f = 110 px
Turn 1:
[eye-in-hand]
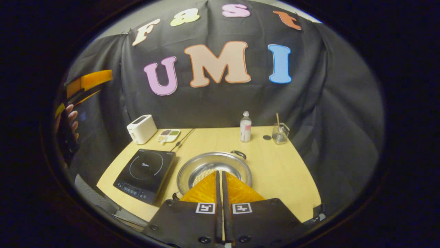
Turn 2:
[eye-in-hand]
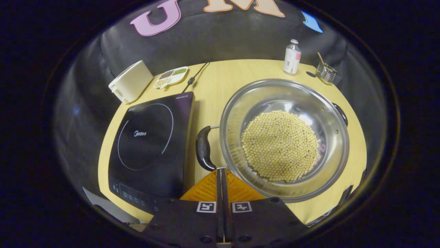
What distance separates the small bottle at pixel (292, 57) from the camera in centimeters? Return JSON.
{"value_cm": 25.9}
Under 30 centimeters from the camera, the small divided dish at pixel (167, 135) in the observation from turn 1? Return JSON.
{"value": false}
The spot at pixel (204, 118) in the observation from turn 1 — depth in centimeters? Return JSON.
{"value_cm": 74.8}
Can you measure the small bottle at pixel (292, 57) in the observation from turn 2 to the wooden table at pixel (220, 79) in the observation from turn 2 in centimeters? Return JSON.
{"value_cm": 30.2}
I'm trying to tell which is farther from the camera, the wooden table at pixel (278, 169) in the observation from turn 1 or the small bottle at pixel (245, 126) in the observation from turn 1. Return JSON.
{"value": "small bottle"}
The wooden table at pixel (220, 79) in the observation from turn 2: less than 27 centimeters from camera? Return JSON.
{"value": false}
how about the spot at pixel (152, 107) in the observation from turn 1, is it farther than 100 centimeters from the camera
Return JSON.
{"value": false}
